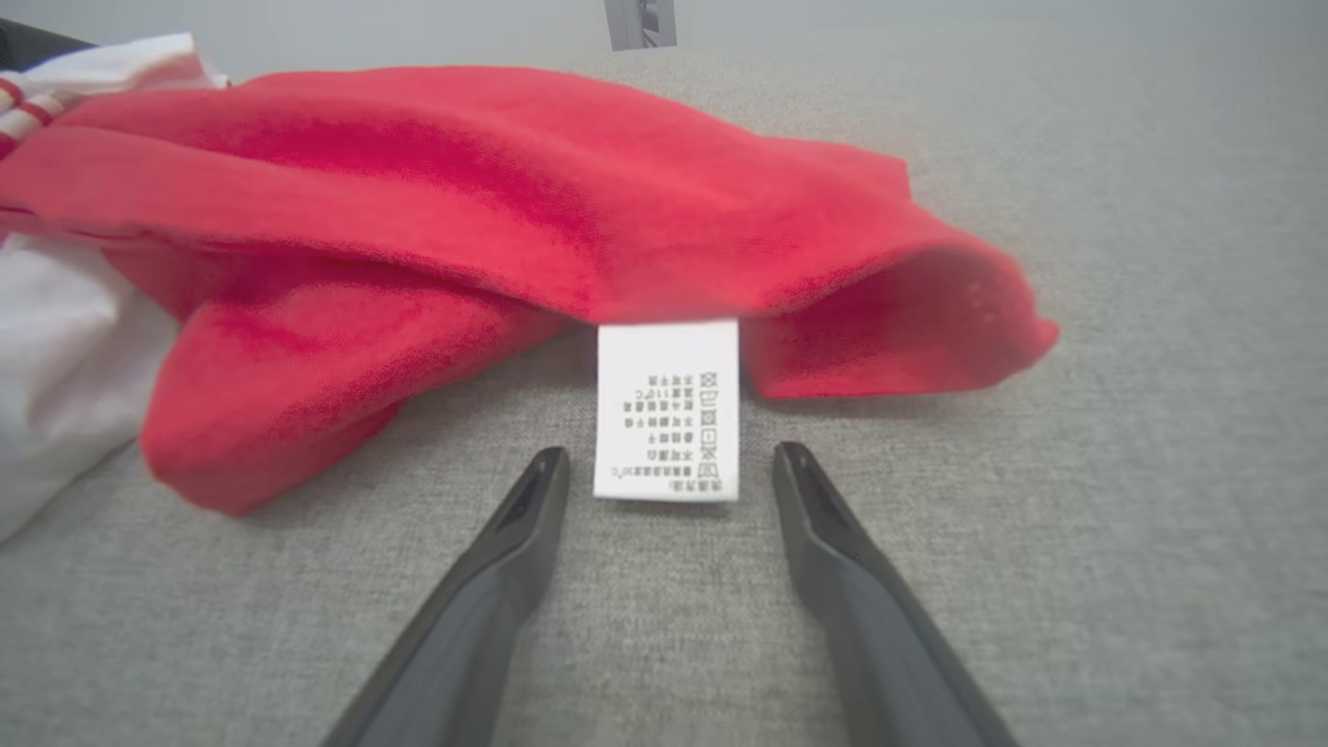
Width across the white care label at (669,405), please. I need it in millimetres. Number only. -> 25
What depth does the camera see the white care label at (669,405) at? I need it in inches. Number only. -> 3.5
